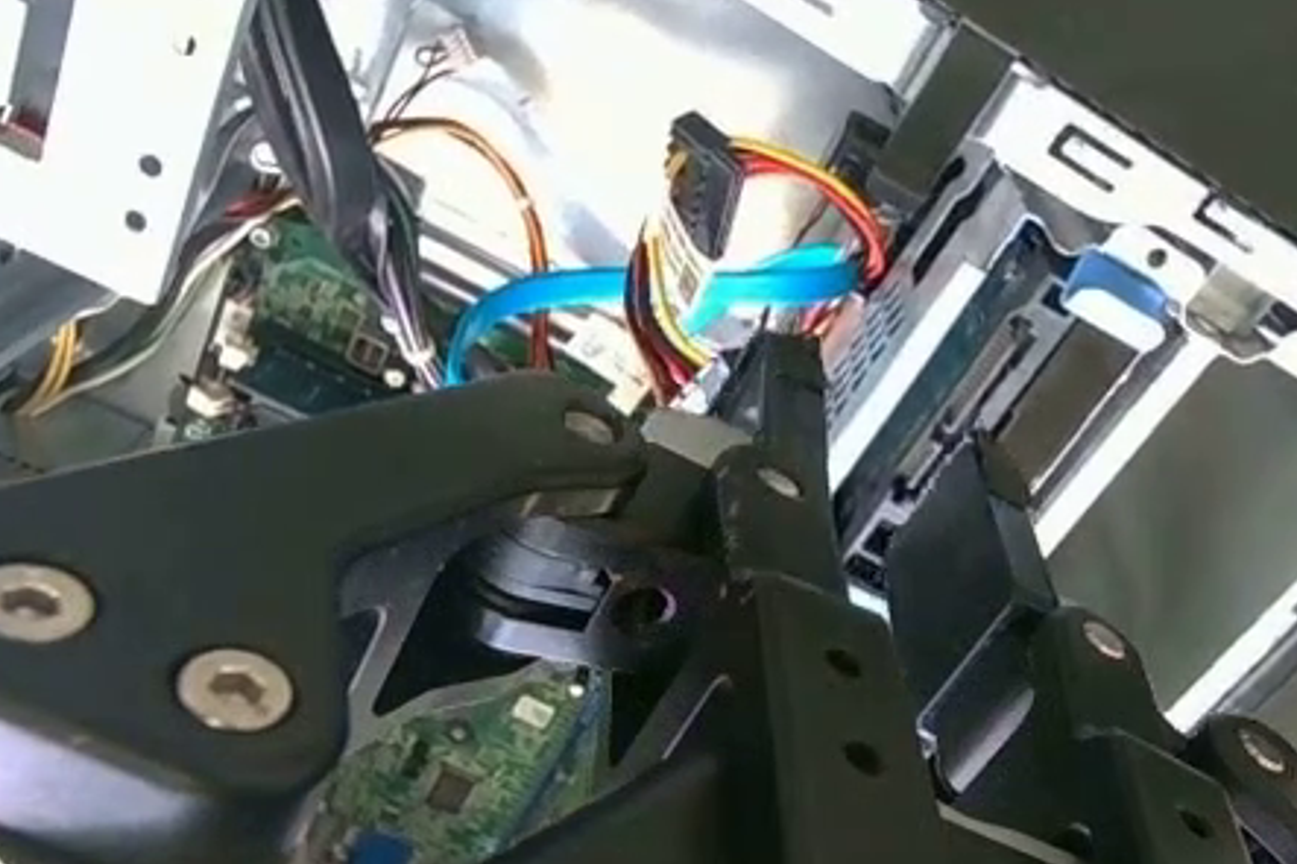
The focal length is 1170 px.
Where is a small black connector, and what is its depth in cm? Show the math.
Position in the image: (704, 194)
Endpoints: (707, 121), (707, 256)
Size in the image = 256 - 121 = 135 px
Physical size ≈ 2.4 cm
Distance from the camera = focal length * physical size / size in the image = 1170 * 2.4 / 135 = 20.8 cm
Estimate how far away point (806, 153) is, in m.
0.332
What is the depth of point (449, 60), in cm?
31.5
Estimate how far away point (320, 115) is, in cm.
20.6
